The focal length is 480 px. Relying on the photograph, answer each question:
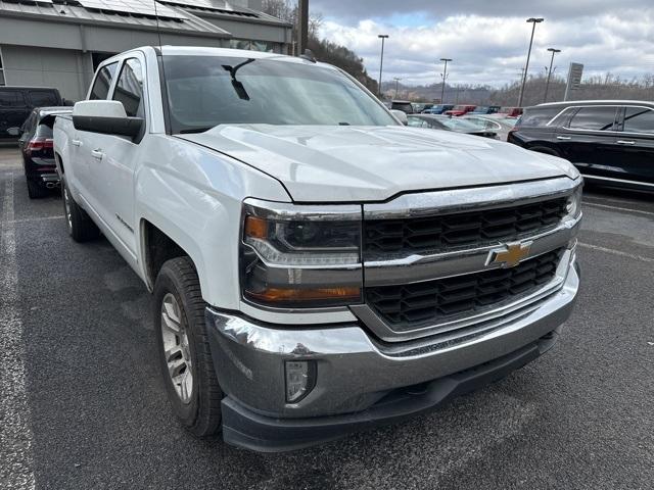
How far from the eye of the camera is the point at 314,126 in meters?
2.88

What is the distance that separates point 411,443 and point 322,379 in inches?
37.3

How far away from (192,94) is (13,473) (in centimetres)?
212

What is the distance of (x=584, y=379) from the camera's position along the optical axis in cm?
287

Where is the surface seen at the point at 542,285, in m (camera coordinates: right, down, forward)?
(1.03, 0.19, 2.30)

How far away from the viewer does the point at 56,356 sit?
2.98 m

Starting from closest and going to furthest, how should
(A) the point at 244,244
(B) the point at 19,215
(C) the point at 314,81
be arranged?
1. (A) the point at 244,244
2. (C) the point at 314,81
3. (B) the point at 19,215

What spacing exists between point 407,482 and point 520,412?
0.84 meters

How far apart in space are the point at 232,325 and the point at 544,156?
1.86 m

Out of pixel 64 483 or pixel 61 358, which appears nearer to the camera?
pixel 64 483

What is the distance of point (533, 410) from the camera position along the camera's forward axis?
101 inches

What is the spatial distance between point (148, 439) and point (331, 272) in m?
1.37

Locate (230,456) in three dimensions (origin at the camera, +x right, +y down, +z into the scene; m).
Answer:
(-0.43, 0.95, 2.16)

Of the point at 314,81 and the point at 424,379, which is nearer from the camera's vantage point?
the point at 424,379

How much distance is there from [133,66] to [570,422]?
3470mm

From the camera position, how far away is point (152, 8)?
67.6 ft

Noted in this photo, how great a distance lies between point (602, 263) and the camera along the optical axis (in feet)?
16.9

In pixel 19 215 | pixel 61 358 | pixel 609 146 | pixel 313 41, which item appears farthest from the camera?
pixel 313 41

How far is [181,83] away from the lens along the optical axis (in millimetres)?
2893

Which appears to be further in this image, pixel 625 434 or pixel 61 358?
pixel 61 358

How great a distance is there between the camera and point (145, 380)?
2756 millimetres

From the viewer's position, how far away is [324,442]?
1742 millimetres

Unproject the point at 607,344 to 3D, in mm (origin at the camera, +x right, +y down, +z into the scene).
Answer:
(1937, 688, 3318)
